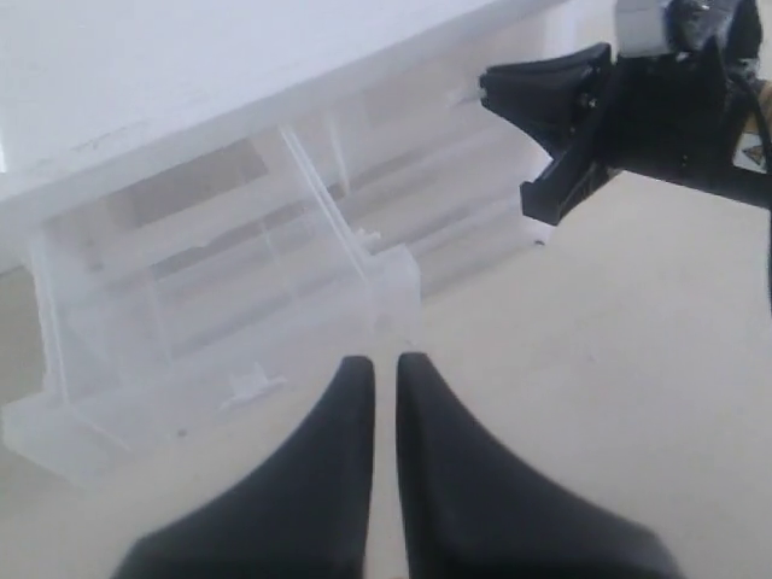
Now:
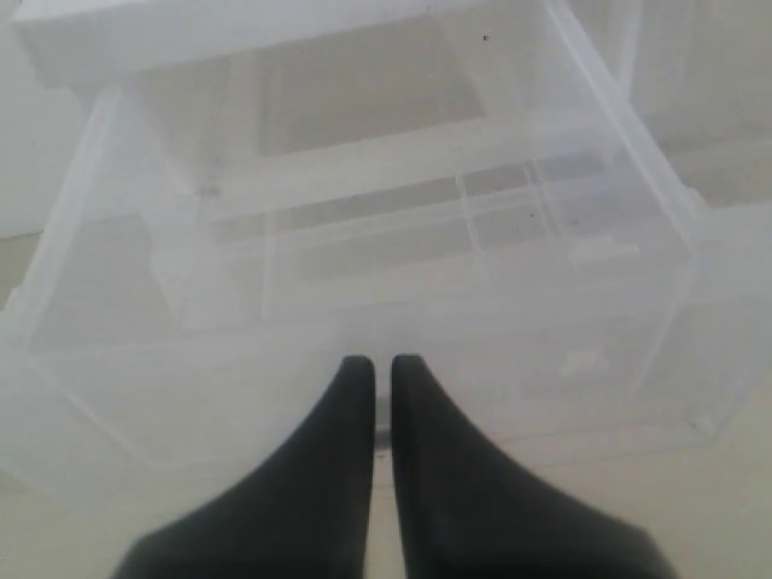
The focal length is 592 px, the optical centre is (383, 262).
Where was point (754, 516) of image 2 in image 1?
[486, 360]
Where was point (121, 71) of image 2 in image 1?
[37, 213]
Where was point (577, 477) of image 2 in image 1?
[386, 370]
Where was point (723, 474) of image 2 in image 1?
[467, 342]
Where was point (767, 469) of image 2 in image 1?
[491, 331]
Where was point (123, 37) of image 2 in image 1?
[36, 195]
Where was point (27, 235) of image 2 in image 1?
out of view
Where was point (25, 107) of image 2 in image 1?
out of view
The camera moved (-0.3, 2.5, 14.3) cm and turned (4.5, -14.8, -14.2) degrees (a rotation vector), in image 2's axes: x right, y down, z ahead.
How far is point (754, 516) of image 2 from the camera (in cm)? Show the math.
In image 1: (486, 360)
Lens distortion: small
With the camera's turn undone = (486, 360) rotated by (-4.5, 14.8, 14.2) degrees = (620, 463)
Disparity in x = 620 - 754 = -134 px
Pixels from centre = 620 - 383 = 237 px
Depth = (focal length · move right - pixels from centre · move ahead) / disparity = (592 · (-0.3) - 237 · 14.3) / (-134) = (-177.6 - 3389.1) / (-134) = -3566.7 / (-134) = 26.6 cm
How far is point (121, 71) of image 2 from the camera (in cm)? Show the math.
In image 1: (37, 213)
Lens distortion: small
With the camera's turn undone = (37, 213) rotated by (-4.5, 14.8, 14.2) degrees = (233, 205)
Disparity in y = 205 - 71 = 134 px
Pixels from centre = 205 - 262 = -57 px
Depth = (focal length · move down - pixels from centre · move ahead) / disparity = (592 · 2.5 - (-57) · 14.3) / 134 = (1480 - (-815.1)) / 134 = 2295.1 / 134 = 17.1 cm
